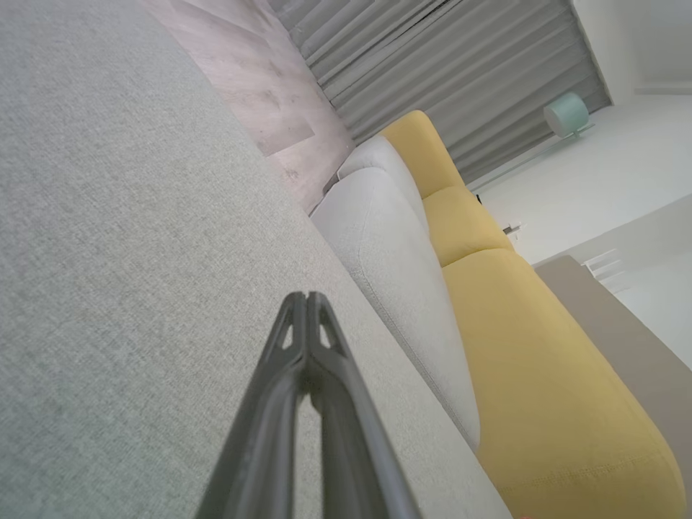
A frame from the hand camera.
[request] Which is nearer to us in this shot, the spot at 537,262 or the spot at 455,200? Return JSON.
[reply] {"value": "spot at 537,262"}
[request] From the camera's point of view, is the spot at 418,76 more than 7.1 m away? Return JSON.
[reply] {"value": false}
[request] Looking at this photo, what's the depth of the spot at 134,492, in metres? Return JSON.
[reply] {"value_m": 0.11}
